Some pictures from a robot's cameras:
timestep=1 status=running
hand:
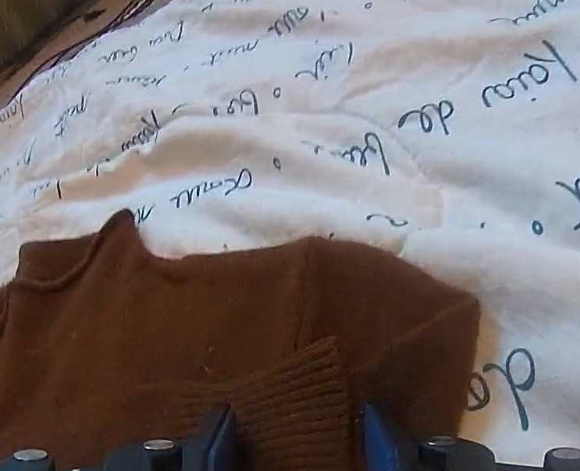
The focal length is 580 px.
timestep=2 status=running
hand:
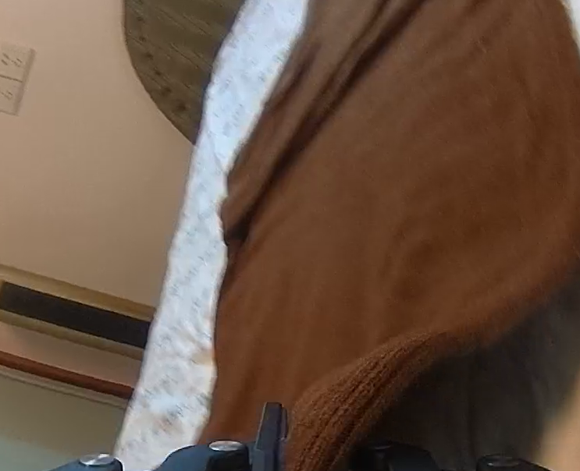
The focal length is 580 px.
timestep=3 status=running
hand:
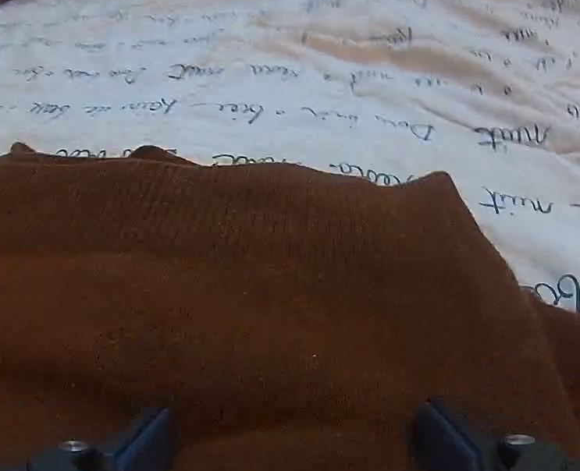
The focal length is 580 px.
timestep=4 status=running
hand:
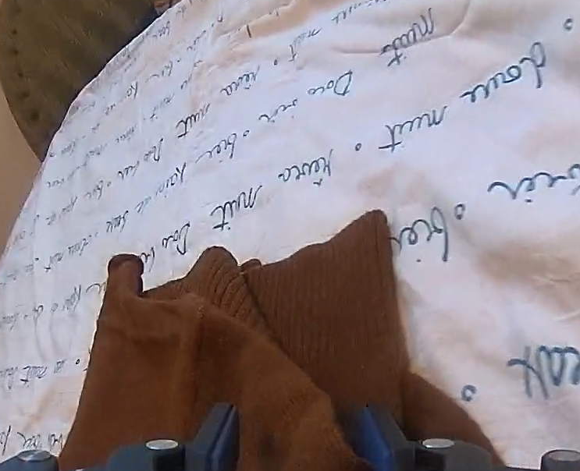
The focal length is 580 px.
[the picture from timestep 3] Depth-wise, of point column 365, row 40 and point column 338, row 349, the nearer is point column 338, row 349.
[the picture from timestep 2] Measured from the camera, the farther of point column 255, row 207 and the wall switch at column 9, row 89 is the wall switch at column 9, row 89.
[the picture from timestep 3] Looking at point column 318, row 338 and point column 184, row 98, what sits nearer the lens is point column 318, row 338.
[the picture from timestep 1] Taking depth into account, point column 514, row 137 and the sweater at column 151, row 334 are 15.5 centimetres apart.
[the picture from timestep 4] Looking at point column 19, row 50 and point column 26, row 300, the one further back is point column 19, row 50.
